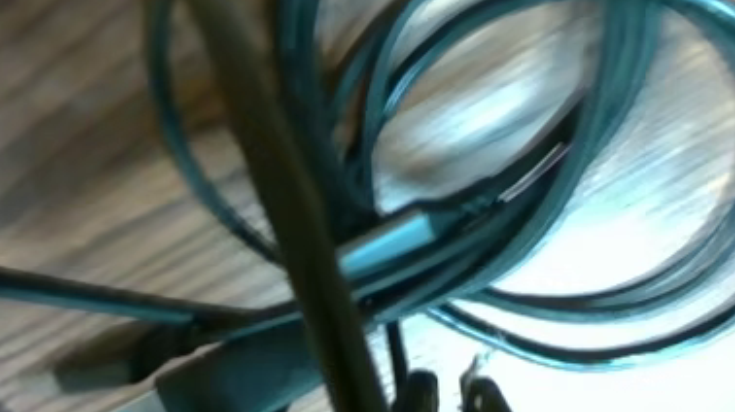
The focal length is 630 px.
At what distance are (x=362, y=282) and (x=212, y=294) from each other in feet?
0.16

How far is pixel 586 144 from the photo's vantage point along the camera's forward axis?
149mm

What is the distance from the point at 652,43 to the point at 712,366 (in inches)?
4.88

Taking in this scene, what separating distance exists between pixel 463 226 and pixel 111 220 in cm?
7.8

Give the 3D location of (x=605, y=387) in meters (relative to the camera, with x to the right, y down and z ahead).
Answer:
(0.078, 0.060, 0.201)

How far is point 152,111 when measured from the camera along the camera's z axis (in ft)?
0.45

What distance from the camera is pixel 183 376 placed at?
0.470ft

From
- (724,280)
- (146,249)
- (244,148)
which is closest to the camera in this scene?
(244,148)

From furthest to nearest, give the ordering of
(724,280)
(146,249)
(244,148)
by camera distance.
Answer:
(724,280), (146,249), (244,148)

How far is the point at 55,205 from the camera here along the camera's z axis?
5.72 inches

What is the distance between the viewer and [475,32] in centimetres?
13.6

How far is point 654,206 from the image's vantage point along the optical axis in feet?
0.55

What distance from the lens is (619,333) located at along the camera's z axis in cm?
19.0

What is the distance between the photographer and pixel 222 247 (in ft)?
0.51

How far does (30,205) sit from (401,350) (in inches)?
3.79

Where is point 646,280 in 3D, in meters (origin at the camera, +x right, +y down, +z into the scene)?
(0.083, 0.023, 0.180)

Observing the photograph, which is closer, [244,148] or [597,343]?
[244,148]

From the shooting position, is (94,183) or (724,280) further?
(724,280)

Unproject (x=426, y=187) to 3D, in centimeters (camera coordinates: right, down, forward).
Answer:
(1.5, -0.5, 15.4)

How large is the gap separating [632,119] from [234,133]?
9.6 cm

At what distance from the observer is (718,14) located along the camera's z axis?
0.14 m

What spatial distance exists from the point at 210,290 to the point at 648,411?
0.499ft

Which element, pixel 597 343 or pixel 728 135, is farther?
pixel 597 343
